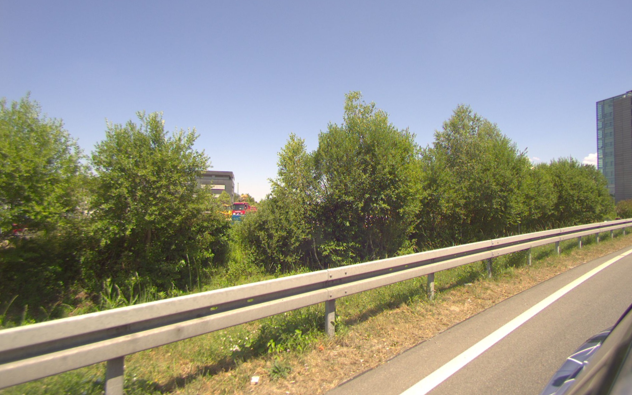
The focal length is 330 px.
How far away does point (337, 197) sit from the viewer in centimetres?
1669

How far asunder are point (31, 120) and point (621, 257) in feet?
56.5

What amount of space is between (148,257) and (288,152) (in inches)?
322

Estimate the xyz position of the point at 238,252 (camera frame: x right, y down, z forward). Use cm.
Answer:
(-365, 250, 1571)

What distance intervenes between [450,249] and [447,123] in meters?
9.10

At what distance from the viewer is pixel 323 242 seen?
55.4 ft

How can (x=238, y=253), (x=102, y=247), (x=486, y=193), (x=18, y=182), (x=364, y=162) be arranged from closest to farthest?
(x=18, y=182), (x=102, y=247), (x=238, y=253), (x=364, y=162), (x=486, y=193)

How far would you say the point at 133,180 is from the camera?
491 inches

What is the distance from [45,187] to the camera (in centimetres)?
968

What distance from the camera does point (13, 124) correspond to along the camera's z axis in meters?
9.97

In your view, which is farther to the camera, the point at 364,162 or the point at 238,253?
the point at 364,162

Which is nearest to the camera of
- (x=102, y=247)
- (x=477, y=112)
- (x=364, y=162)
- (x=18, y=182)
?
(x=18, y=182)

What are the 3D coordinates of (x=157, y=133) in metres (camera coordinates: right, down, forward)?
(-5.28, -2.04, 10.97)

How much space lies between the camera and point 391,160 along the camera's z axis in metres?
17.8

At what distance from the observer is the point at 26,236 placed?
11132mm

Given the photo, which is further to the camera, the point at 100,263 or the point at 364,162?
the point at 364,162

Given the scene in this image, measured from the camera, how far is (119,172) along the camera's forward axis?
36.5 ft

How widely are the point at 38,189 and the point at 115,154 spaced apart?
2.25m

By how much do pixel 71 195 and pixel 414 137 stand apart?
56.2ft

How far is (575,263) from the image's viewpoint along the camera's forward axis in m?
7.68

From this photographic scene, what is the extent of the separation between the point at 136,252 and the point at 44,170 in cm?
447

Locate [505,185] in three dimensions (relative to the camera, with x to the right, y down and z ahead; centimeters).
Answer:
(1269, -74, 2245)

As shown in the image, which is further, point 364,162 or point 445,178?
point 445,178
